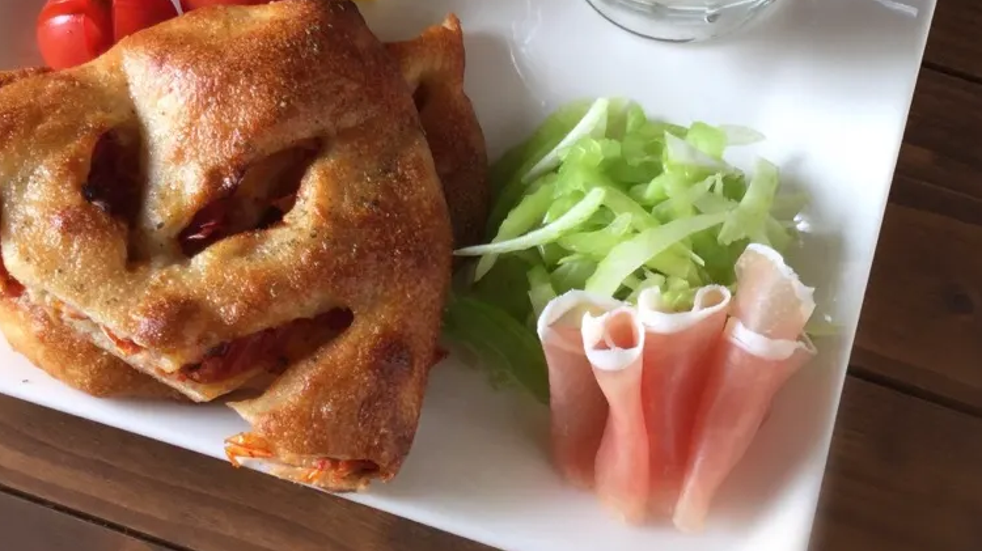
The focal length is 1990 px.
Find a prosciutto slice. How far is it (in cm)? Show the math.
Position in the image: (744, 374)
Opposite edges: (689, 529), (786, 265)
Span in pixels = sqrt((786 - 689)^2 + (529 - 265)^2) = 281 px
Actual span: about 6.2 cm
Distance from the camera = focal length * actual span / span in pixels = 1990 * 6.2 / 281 = 43.9 cm
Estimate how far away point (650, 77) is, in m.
0.494
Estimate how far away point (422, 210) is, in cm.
44.0
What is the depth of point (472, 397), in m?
0.458
